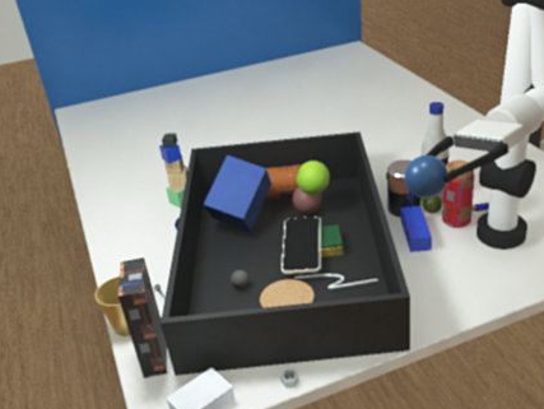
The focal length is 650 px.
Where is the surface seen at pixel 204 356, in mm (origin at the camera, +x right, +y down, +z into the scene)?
(-112, 251, 1081)

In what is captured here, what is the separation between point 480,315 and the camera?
1.138 meters

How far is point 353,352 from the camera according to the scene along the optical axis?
1085 mm

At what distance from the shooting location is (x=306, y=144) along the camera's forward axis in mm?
1534

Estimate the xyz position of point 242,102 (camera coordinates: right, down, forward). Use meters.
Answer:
(-0.091, -0.319, 2.048)

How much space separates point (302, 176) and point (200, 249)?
0.268 meters

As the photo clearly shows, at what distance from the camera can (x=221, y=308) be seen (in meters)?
1.230

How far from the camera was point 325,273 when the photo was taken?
128.4 cm

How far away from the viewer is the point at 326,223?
4.690ft

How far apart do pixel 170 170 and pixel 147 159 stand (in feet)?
0.966

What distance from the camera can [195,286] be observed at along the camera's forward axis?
1297 mm

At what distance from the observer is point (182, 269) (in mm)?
1216

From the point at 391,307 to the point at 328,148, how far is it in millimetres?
591

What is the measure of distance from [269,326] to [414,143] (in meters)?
0.839

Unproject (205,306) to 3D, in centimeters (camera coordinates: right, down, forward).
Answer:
(-12.6, 19.4, 124.1)

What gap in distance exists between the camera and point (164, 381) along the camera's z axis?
43.11 inches
